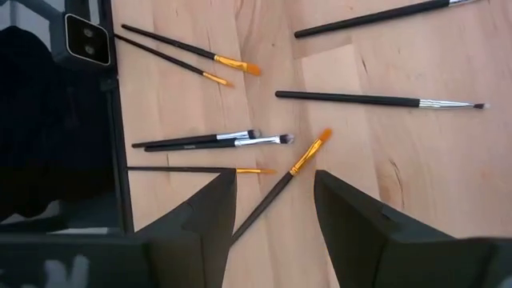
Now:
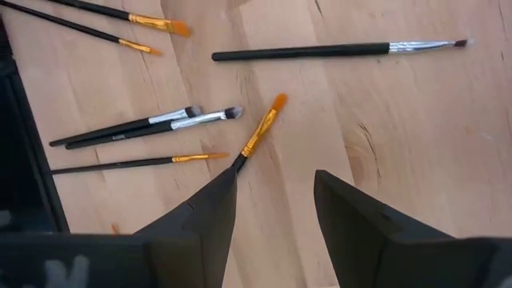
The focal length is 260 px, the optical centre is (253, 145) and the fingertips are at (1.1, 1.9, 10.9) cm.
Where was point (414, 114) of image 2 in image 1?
[438, 157]
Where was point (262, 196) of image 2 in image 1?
[301, 209]
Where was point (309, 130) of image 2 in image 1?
[348, 159]
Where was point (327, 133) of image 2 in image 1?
[362, 164]
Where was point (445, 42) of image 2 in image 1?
[466, 104]
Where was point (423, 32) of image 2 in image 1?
[448, 94]
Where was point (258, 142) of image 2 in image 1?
[303, 165]
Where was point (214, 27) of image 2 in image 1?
[279, 71]
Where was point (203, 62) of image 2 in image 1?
[267, 97]
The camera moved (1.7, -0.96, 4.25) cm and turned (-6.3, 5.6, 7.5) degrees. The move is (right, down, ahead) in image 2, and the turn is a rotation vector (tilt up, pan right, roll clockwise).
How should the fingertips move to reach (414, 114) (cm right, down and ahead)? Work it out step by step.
Same point in image 1: (438, 157)
Lens distortion: small, but the shift is too small to rely on once the turn is undone
Estimated depth ≈ 14.4 cm
Right of the camera = (x - centre x) × depth / focal length = (414 - 253) × 14.4 / 260 = 8.9 cm
Down from the camera = (y - centre y) × depth / focal length = (114 - 145) × 14.4 / 260 = -1.7 cm
Offset = (right, down, depth) - fingertips = (8.9, -1.7, 14.4) - (1.1, 1.9, 10.9) = (7.8, -3.6, 3.5) cm
Between the fingers? no
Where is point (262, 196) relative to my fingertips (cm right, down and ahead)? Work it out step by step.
Same point in image 1: (301, 209)
Lens distortion: small
Corrected for the turn = (301, 209) rotated by (6.3, -5.6, -7.5) degrees = (280, 174)
Disparity in y = 174 - 196 = -22 px
Pixels from centre = 174 - 145 = 29 px
Depth = (focal length × move down - pixels from centre × move ahead) / disparity = (260 × (-0.96) - 29 × 4.25) / (-22) = (-249.6 - 123.25) / (-22) = -372.85 / (-22) = 16.9 cm
Right of the camera = (x - centre x) × depth / focal length = (262 - 253) × 16.9 / 260 = 0.6 cm
Down from the camera = (y - centre y) × depth / focal length = (196 - 145) × 16.9 / 260 = 3.3 cm
Offset = (right, down, depth) - fingertips = (0.6, 3.3, 16.9) - (1.1, 1.9, 10.9) = (-0.5, 1.4, 6.0) cm
Between the fingers? no
